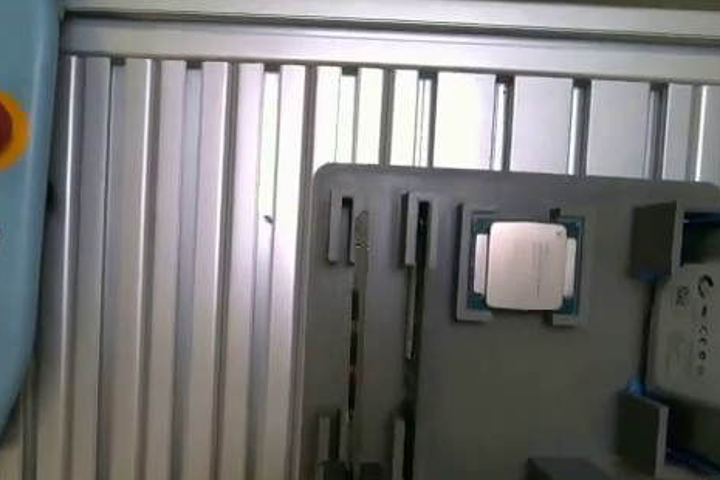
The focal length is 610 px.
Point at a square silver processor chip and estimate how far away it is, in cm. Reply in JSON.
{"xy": [527, 253], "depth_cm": 29.3}
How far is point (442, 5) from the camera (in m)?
0.309
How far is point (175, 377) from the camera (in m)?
0.321
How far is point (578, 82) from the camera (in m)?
0.314
